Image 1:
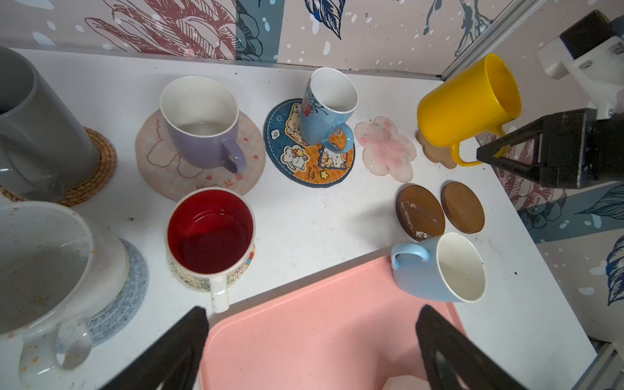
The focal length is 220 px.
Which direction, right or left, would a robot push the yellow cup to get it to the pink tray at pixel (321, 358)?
Left.
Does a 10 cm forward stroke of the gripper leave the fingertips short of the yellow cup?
Yes.
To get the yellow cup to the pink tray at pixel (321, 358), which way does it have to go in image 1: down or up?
Down.
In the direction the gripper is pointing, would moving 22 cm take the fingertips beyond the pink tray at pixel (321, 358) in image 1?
Yes.
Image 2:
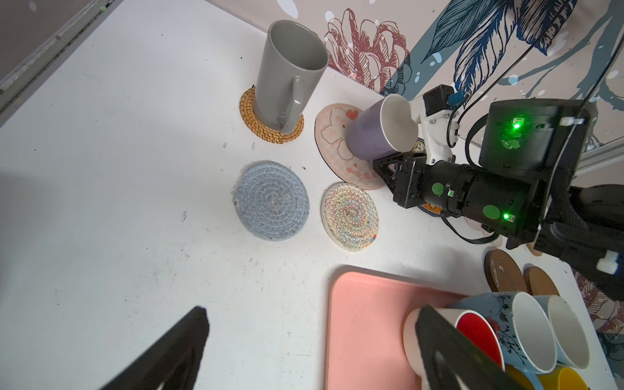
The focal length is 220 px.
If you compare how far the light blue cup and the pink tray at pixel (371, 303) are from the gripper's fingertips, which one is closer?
The pink tray.
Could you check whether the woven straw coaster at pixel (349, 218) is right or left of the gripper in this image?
Right.
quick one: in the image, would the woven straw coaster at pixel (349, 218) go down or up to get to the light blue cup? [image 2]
Down.
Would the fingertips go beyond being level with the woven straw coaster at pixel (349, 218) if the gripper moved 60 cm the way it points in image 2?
Yes.
